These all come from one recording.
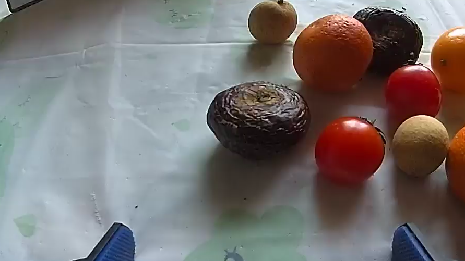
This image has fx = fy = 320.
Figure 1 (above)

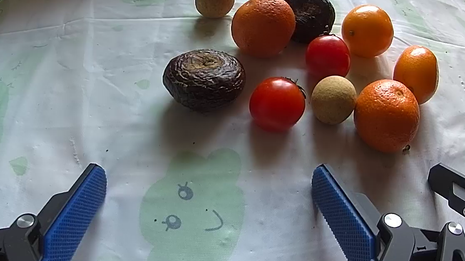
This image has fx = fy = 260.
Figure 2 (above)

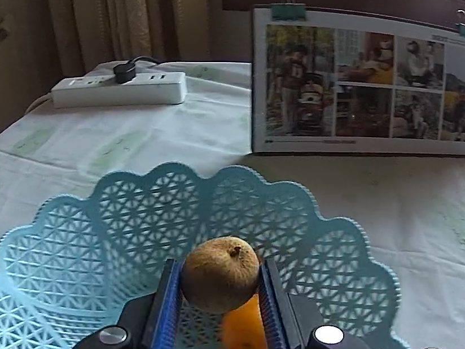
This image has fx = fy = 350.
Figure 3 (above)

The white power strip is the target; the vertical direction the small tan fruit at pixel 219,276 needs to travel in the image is up.
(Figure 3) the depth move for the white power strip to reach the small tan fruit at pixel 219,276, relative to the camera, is closer
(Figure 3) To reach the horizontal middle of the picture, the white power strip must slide right.
